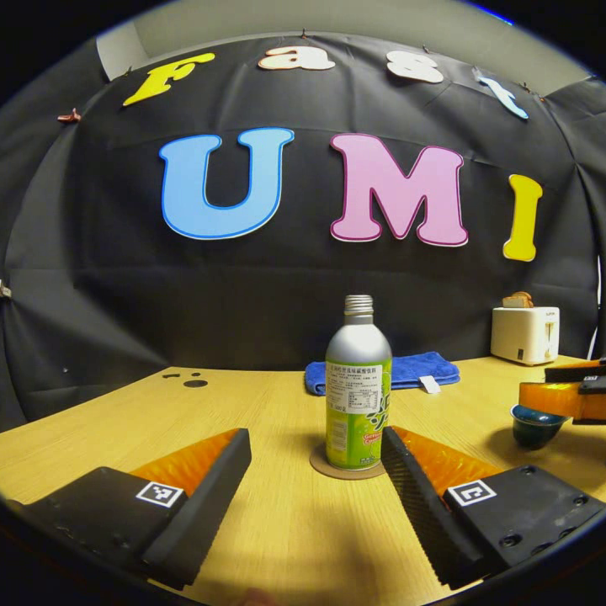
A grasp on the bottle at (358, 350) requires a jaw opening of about 58mm.
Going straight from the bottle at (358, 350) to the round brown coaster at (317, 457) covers 155mm.
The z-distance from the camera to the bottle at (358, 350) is 228mm.
